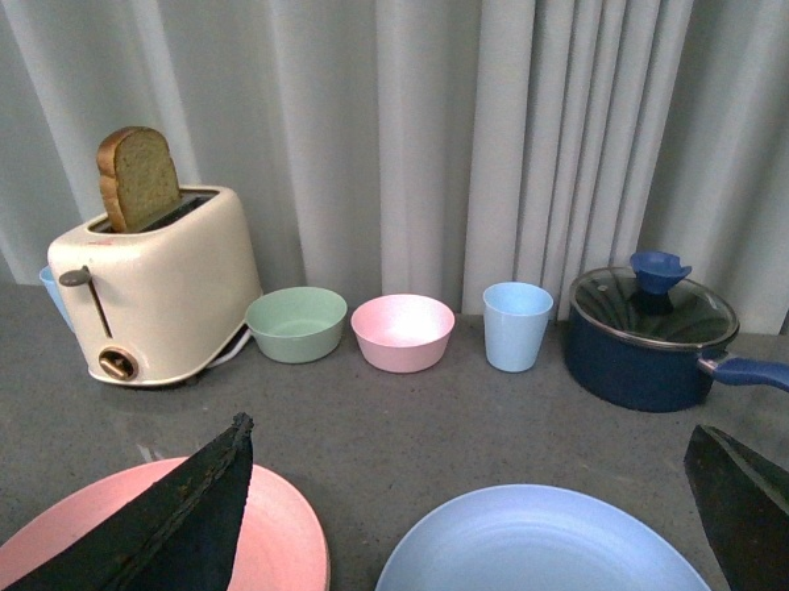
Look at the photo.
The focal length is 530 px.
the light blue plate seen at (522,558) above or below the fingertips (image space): below
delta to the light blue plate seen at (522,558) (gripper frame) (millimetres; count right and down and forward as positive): 64, 268, 166
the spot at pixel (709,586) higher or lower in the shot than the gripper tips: lower
